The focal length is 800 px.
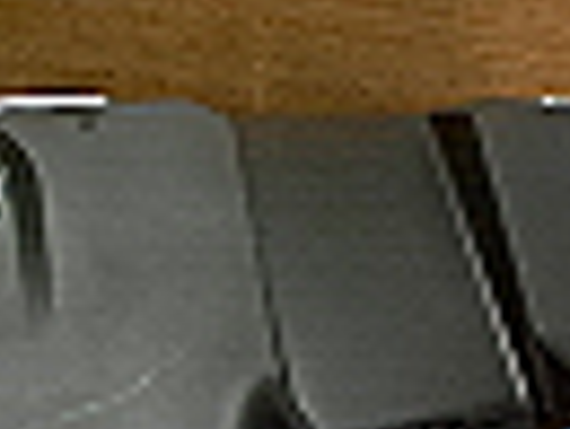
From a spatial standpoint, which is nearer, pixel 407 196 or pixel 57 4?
pixel 407 196

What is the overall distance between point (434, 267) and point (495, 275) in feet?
0.149

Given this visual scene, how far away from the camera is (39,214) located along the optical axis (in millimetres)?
463

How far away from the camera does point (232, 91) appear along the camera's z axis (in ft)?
2.226

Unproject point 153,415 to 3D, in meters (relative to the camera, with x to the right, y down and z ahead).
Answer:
(-0.073, 0.113, 0.444)

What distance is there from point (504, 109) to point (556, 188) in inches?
2.87

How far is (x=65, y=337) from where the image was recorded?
44.6 centimetres

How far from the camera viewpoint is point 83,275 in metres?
0.460

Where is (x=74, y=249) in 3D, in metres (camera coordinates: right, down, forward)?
(-0.120, 0.020, 0.463)

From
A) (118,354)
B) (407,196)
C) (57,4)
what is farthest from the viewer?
(57,4)

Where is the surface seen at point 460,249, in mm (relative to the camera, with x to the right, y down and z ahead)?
(132, 27, 592)

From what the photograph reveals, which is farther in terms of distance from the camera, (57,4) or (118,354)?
(57,4)

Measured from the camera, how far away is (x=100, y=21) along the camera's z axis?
744 mm

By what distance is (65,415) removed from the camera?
433 millimetres

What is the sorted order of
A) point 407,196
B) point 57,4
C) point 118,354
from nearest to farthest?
point 118,354
point 407,196
point 57,4

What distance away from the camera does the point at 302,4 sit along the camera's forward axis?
0.755m

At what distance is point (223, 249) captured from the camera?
491mm

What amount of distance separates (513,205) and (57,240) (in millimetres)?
320

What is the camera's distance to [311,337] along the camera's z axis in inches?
20.47

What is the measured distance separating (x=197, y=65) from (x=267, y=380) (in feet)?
1.123

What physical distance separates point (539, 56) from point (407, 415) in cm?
44.8

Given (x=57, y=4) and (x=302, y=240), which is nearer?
(x=302, y=240)

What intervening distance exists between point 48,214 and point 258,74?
0.303m
